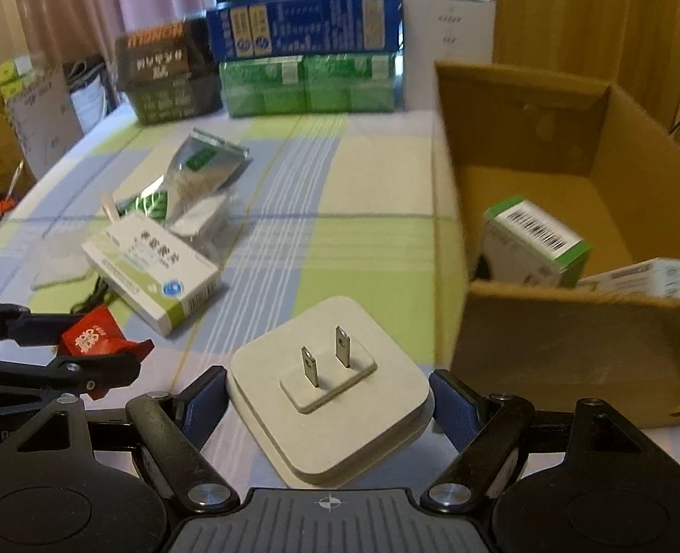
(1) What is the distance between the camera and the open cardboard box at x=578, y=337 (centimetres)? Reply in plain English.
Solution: The open cardboard box at x=578, y=337 lies at roughly 15.7 cm from the camera.
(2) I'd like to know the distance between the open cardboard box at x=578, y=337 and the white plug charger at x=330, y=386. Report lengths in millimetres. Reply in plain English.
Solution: In the real scene, the open cardboard box at x=578, y=337 and the white plug charger at x=330, y=386 are separated by 115 mm, point to point.
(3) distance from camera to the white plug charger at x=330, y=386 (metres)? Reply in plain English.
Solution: From the lens, the white plug charger at x=330, y=386 is about 0.114 m away.
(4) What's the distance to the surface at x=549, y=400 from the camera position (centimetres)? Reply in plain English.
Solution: The surface at x=549, y=400 sits 19.4 cm from the camera.
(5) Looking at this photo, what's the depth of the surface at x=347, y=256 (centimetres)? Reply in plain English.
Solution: From the viewpoint of this photo, the surface at x=347, y=256 is 36.0 cm away.
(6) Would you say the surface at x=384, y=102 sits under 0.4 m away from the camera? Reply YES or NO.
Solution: NO
